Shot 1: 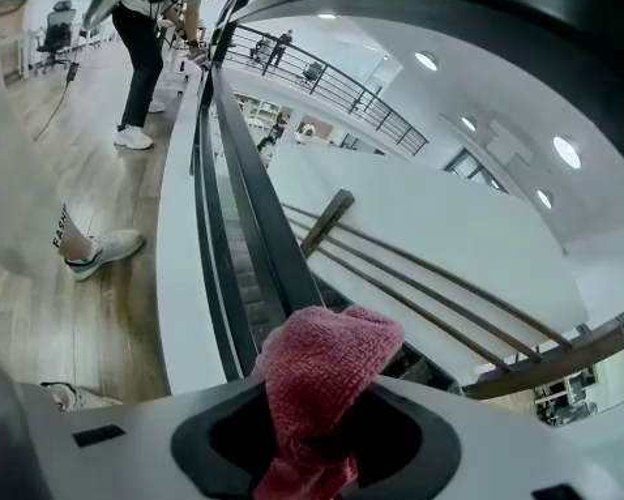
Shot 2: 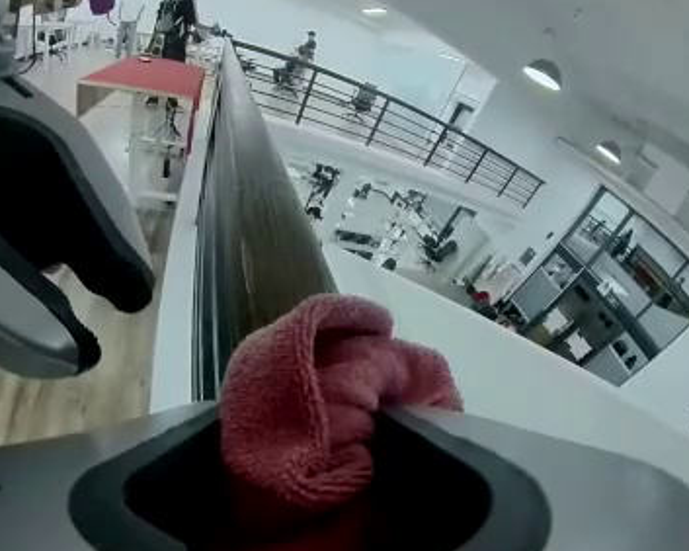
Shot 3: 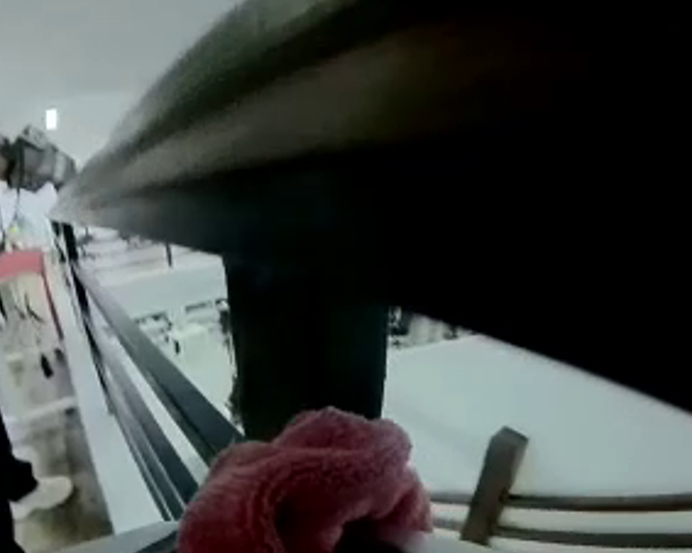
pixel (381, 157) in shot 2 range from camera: 15.6 ft.
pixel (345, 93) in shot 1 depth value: 16.0 ft.
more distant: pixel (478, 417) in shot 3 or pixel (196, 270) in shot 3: Pixel (196, 270) in shot 3.
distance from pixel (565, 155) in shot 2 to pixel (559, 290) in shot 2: 11.0 ft.
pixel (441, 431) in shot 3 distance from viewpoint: 6.6 ft.
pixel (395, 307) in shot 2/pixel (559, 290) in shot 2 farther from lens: Pixel (559, 290) in shot 2.
